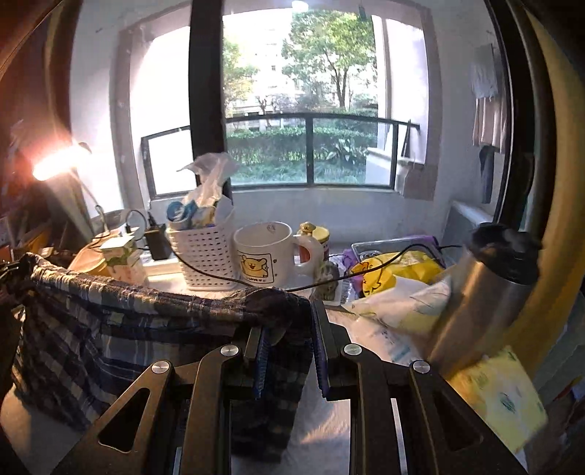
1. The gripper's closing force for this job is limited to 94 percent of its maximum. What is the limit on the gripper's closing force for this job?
The closing force is limited to 94 percent of the gripper's maximum.
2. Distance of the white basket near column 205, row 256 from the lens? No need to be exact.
I'd estimate 33cm.
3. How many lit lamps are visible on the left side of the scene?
There is one lit lamp on the left side of the scene.
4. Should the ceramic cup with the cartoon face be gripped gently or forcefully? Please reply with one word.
Gently
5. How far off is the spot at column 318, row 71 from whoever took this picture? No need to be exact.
Its depth is about 168cm.
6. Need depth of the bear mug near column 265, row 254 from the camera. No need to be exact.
Roughly 33cm.
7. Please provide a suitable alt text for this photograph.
A robot gripper's view of a cluttered table with a mug, a basket and dark fabric in front of a bright window.
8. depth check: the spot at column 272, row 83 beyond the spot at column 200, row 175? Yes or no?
Yes
